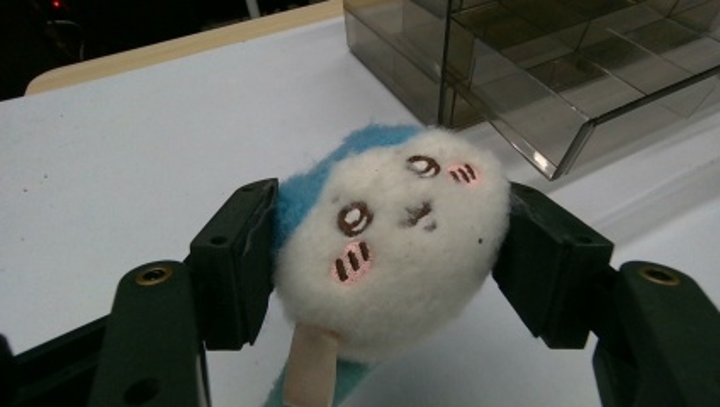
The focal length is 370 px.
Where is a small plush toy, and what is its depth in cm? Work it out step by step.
Pixel: (369, 229)
Opposite edges: (277, 262), (488, 272)
Size in pixels = √((488 - 277)² + (272 - 262)²) = 211 px
Actual size ≈ 4.9 cm
Depth = focal length · actual size / size in pixels = 370 · 4.9 / 211 = 8.6 cm
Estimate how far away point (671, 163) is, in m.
0.189
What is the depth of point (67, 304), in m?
0.163
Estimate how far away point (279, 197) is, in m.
0.097
